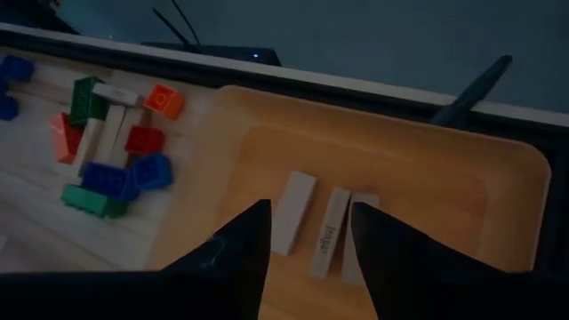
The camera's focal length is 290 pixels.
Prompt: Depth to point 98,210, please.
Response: About 0.303 m

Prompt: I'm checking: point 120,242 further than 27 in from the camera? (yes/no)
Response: No

